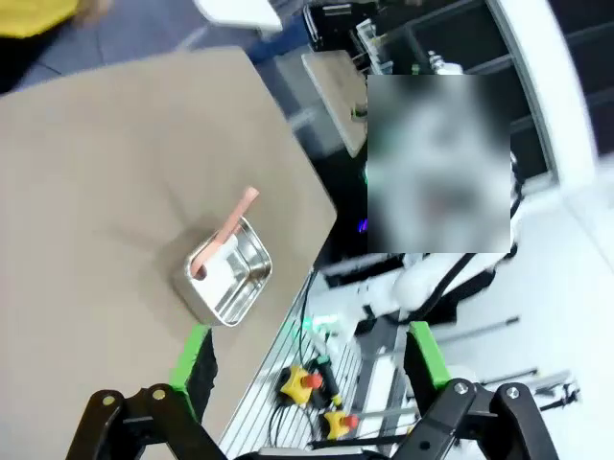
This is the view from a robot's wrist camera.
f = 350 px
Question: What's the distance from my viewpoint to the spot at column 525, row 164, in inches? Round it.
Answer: It's about 153 inches away.

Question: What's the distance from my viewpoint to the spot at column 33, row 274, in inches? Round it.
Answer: It's about 13 inches away.

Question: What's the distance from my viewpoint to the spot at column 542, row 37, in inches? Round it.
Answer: It's about 112 inches away.

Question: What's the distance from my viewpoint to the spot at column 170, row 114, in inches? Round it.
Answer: It's about 23 inches away.

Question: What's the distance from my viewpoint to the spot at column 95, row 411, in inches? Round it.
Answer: It's about 3 inches away.

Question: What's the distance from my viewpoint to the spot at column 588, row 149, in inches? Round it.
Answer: It's about 127 inches away.

